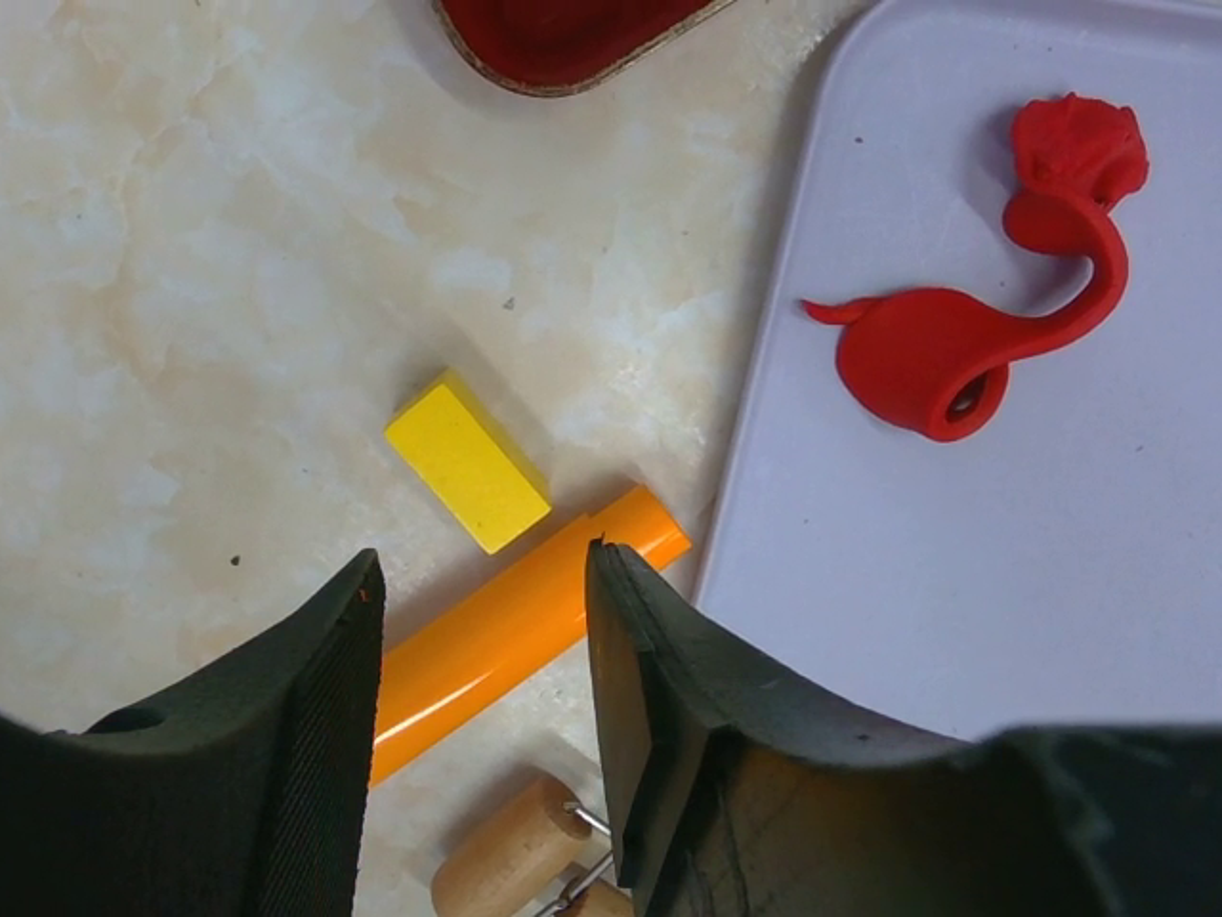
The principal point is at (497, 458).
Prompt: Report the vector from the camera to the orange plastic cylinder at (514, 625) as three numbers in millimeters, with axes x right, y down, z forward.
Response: 5, 51, 251

